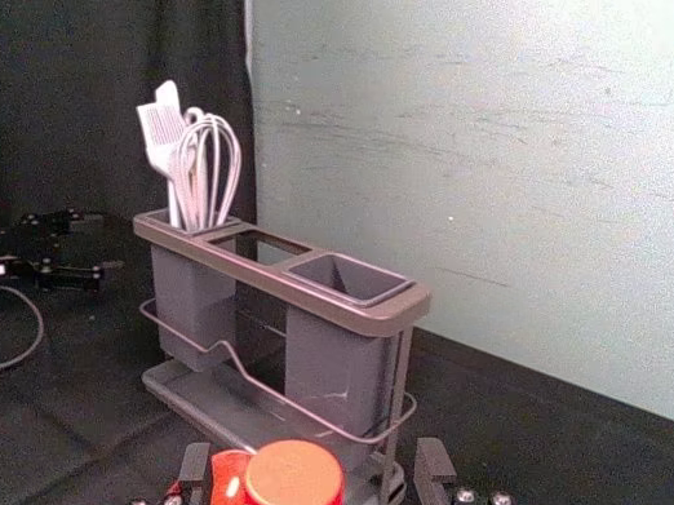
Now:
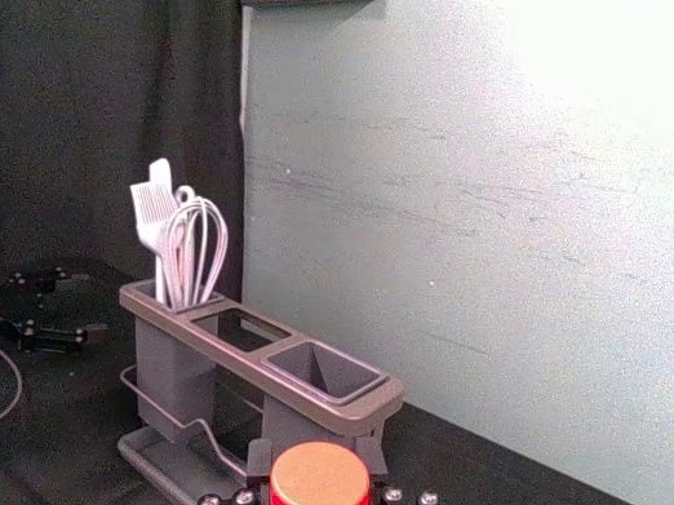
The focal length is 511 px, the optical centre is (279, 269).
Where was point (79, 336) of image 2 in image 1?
[96, 273]
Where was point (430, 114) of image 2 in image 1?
[445, 38]
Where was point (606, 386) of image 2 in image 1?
[634, 311]
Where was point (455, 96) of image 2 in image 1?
[470, 16]
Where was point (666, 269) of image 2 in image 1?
out of view
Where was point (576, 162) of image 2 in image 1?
[602, 77]
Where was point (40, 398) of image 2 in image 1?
[63, 340]
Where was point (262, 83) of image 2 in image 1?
[267, 20]
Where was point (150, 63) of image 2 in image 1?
[150, 5]
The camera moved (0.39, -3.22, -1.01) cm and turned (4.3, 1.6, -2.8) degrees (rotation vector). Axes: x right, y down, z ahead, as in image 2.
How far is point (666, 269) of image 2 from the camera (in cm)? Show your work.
In image 1: out of view, so can't triangulate
Estimated depth ≈ 63.7 cm
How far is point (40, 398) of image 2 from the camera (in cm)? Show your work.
In image 1: (63, 340)
Lens distortion: small
Corrected for the turn = (63, 340) rotated by (-4.3, -1.6, 2.8) degrees = (39, 369)
Parallax in y = 369 − 398 = -29 px
Pixels from centre = 369 − 269 = 100 px
Depth = (focal length × move down − pixels from centre × move ahead) ÷ parallax = (511 × (-3.22) − 100 × (-1.01)) ÷ (-29) = (-1645.42 − (-101)) ÷ (-29) = -1544.42 ÷ (-29) = 53.3 cm
